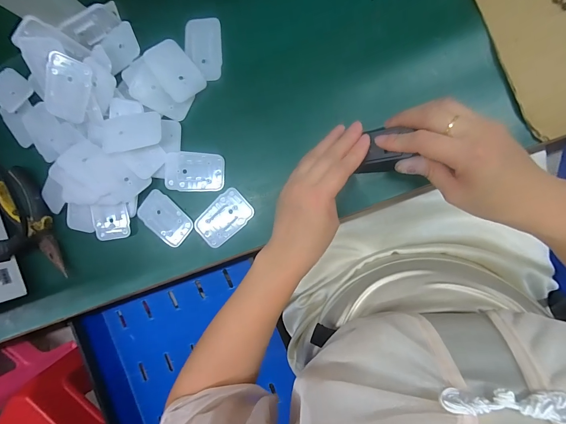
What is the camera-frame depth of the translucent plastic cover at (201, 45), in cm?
32.3
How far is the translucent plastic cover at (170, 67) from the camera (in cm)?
31.9
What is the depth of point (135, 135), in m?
0.320
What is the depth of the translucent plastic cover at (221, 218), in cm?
32.8
